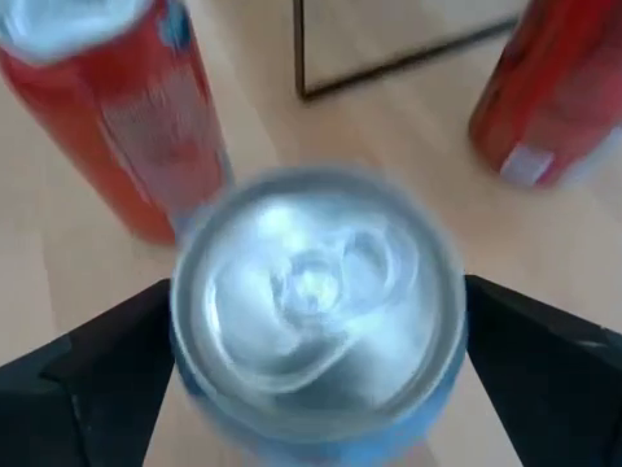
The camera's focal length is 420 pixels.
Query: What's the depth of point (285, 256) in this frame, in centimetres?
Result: I'd say 9.4 centimetres.
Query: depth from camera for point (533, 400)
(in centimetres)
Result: The depth is 8.2 centimetres.
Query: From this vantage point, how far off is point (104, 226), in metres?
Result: The camera is 0.222 metres from point (104, 226).
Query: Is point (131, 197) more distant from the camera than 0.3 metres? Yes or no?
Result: no
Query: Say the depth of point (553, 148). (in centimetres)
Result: It's roughly 20.1 centimetres from the lens.
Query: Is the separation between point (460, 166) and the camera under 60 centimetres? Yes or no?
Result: yes
